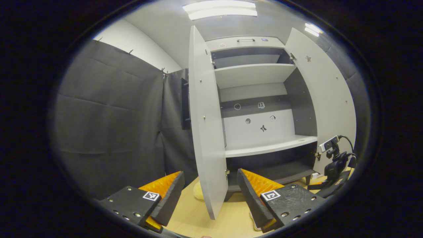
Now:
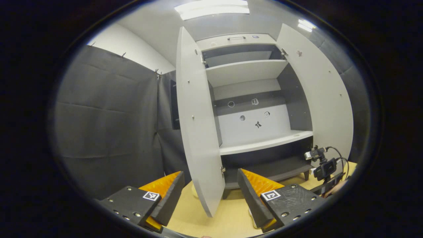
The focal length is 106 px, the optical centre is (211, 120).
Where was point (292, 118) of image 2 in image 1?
[297, 123]
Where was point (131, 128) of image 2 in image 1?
[134, 126]
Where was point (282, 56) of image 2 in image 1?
[291, 60]
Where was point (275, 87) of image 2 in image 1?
[282, 92]
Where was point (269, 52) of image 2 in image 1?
[277, 55]
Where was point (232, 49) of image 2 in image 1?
[240, 51]
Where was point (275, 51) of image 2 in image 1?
[283, 55]
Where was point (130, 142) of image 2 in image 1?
[132, 140]
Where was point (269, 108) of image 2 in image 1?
[275, 112]
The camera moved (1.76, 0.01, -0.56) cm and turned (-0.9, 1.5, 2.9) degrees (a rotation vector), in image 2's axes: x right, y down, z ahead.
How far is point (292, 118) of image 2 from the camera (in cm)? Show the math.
Same point in image 1: (297, 123)
Lens distortion: too large to triangulate
Depth by eye ≈ 50.6 cm
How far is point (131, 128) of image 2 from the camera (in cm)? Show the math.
Same point in image 1: (134, 126)
Lens distortion: too large to triangulate
Depth by eye ≈ 73.1 cm
